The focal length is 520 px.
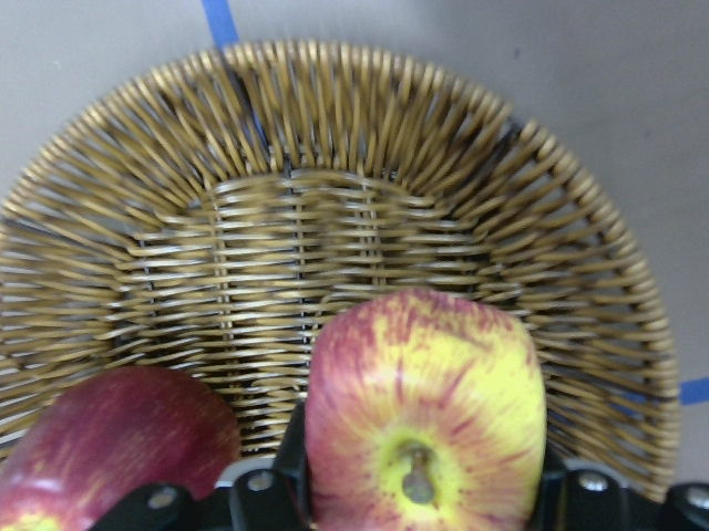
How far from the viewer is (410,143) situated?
0.570ft

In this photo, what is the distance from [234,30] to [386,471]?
16.5 cm

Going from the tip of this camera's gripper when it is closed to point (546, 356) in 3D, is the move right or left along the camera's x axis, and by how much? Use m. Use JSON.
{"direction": "right", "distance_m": 0.057}

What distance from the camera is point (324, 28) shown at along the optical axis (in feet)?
0.624

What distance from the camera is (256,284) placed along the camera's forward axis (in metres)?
0.205

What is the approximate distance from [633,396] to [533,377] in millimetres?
75

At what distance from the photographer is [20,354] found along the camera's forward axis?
0.653 ft

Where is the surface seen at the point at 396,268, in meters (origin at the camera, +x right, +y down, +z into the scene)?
(0.012, 0.001, 0.199)

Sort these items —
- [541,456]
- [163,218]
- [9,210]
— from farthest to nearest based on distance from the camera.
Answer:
1. [163,218]
2. [9,210]
3. [541,456]

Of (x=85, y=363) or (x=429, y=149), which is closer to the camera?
(x=429, y=149)

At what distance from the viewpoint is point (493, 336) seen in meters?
0.118

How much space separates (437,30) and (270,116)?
0.068 meters

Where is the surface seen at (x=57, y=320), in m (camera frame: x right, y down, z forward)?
(-0.120, 0.022, 0.202)

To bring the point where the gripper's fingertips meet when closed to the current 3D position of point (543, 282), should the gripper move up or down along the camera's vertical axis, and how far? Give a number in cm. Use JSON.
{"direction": "up", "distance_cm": 3.2}

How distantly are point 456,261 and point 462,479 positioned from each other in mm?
95

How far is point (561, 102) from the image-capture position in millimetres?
186

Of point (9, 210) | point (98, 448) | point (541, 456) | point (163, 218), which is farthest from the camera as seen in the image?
point (163, 218)

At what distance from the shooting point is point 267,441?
0.216 metres

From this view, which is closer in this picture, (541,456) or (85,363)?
(541,456)

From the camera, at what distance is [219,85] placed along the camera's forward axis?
0.538 feet

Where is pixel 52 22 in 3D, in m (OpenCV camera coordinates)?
(-0.122, -0.095, 0.201)

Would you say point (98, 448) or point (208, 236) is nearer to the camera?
point (98, 448)

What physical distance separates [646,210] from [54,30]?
0.777 ft

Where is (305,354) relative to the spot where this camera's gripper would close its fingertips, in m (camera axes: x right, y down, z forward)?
(-0.035, -0.003, 0.048)

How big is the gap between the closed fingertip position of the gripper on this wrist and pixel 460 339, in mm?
50

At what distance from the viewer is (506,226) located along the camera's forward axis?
18.2cm

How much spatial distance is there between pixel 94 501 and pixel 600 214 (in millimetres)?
168
